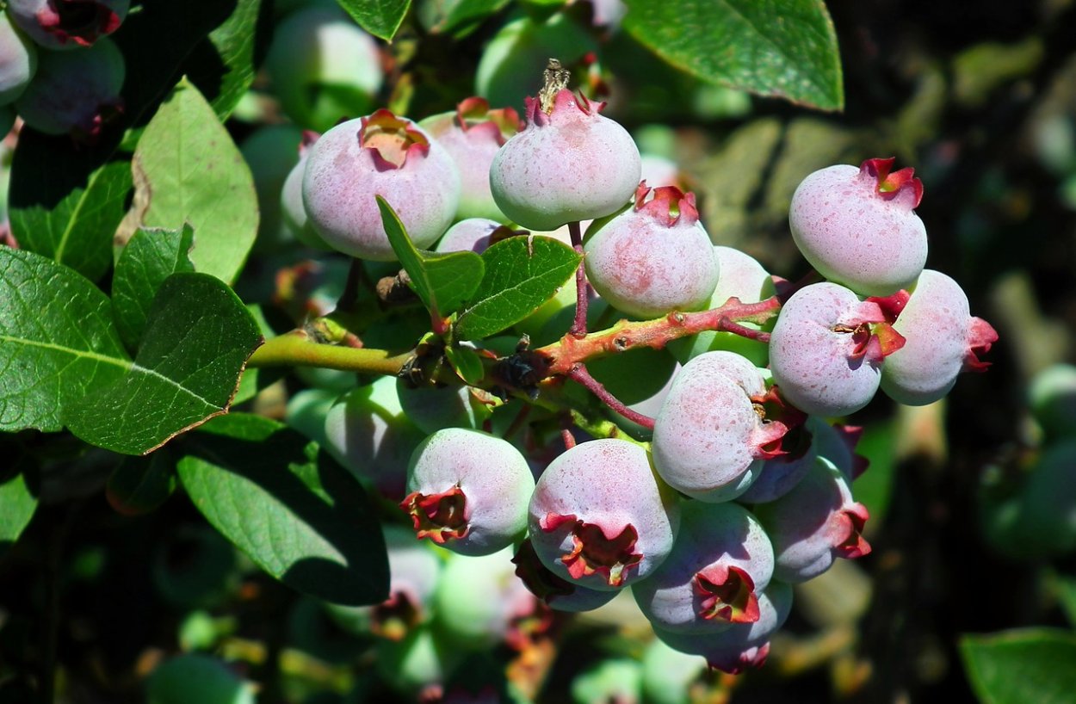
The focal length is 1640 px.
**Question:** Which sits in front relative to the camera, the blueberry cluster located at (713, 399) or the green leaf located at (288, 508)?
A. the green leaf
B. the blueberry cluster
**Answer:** B.

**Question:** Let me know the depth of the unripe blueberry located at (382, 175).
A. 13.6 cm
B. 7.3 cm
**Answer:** A.

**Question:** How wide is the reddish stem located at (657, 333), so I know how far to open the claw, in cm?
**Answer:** 0.2 cm

